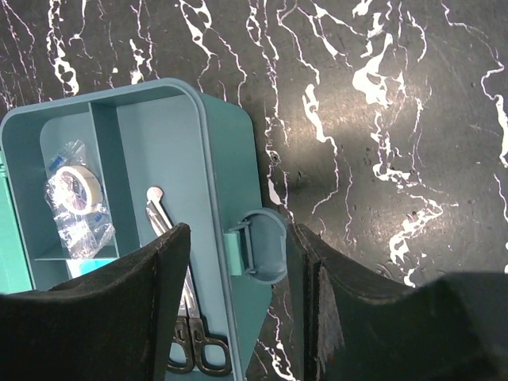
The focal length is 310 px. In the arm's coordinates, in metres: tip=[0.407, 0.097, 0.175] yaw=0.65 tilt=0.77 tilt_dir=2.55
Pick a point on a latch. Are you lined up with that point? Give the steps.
Latch: at (262, 246)
Going straight down, the gripper lands at: (263, 208)
Gap right in the image ≈ -0.001 m
Gap up in the image ≈ -0.026 m
Image right, in the arm's axes = (cos(yaw), sin(yaw)) = (cos(0.65), sin(0.65)) = (0.796, 0.605)
Image up, in the arm's axes = (-sin(yaw), cos(yaw)) = (-0.605, 0.796)
Move = gap right * image right + gap up * image up = -0.001 * (0.796, 0.605) + (-0.026) * (-0.605, 0.796) = (0.015, -0.021) m
Target = tip + move = (0.407, 0.097) + (0.015, -0.021) = (0.422, 0.076) m
Length of the move = sqrt(0.015^2 + (-0.021)^2) = 0.026 m
Lined up (within 0.02 m)? 0.026 >= 0.02, so no
